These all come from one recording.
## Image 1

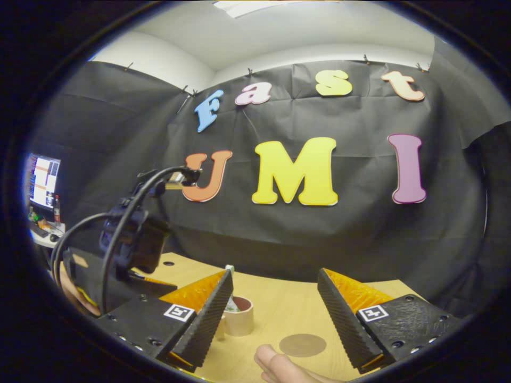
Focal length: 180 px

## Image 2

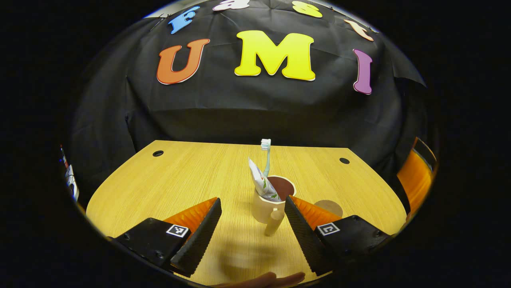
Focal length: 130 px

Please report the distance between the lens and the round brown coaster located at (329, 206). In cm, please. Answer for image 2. 24.6
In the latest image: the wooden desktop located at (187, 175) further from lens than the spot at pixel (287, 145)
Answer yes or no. No.
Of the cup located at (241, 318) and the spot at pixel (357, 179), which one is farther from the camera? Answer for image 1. spot at pixel (357, 179)
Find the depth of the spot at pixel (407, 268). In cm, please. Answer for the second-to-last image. 36.8
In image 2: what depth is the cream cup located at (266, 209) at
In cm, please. 18.4
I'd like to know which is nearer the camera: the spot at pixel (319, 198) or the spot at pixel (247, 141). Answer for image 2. spot at pixel (319, 198)
